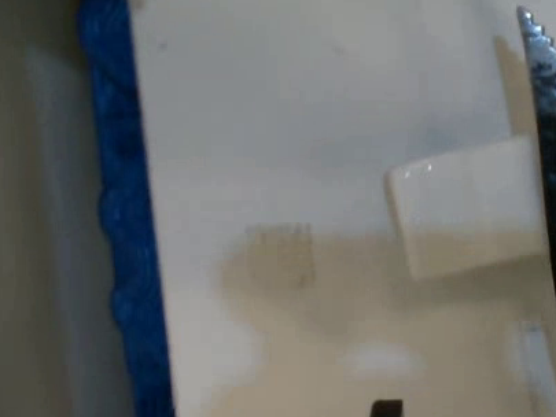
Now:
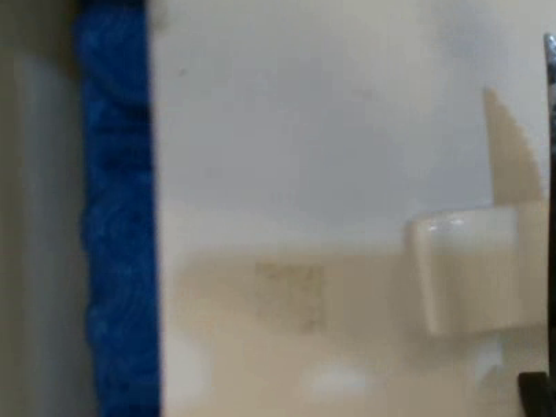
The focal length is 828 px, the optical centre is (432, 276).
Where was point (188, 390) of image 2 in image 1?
[195, 349]
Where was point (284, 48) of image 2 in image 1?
[253, 13]
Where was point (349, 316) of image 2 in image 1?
[339, 266]
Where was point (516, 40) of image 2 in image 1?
out of view
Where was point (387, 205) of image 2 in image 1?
[365, 156]
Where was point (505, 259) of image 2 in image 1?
[479, 197]
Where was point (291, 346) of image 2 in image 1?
[287, 300]
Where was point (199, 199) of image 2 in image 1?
[187, 167]
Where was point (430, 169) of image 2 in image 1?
[403, 118]
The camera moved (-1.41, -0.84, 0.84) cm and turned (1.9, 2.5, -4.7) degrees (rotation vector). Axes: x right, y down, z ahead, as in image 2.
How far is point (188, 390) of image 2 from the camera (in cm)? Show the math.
In image 1: (195, 349)
Lens distortion: small
Corrected for the turn = (195, 349) rotated by (-1.9, -2.5, 4.7) degrees = (148, 356)
Shift in x = 148 − 188 = -40 px
Pixels from centre = 148 − 432 = -284 px
Depth = (focal length × move right − pixels from centre × move ahead) ÷ shift = (828 × (-1.41) − (-284) × 0.84) ÷ (-40) = (-1167.48 − (-238.56)) ÷ (-40) = -928.92 ÷ (-40) = 23.2 cm
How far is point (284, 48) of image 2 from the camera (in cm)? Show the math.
In image 1: (253, 13)
Lens distortion: small
Corrected for the turn = (253, 13) rotated by (-1.9, -2.5, 4.7) degrees = (238, 25)
Shift in x = 238 − 284 = -46 px
Pixels from centre = 238 − 432 = -194 px
Depth = (focal length × move right − pixels from centre × move ahead) ÷ shift = (828 × (-1.41) − (-194) × 0.84) ÷ (-46) = (-1167.48 − (-162.96)) ÷ (-46) = -1004.52 ÷ (-46) = 21.8 cm
